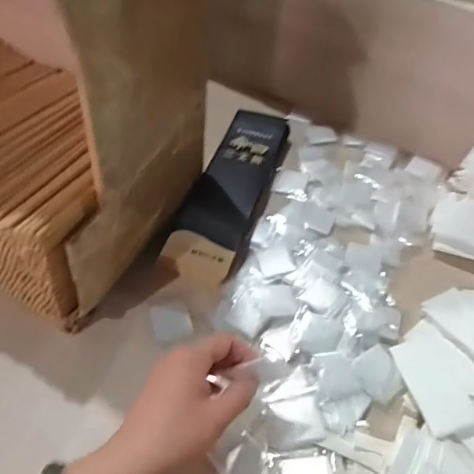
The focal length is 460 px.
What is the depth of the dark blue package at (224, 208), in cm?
58.6
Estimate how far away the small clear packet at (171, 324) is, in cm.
48.6
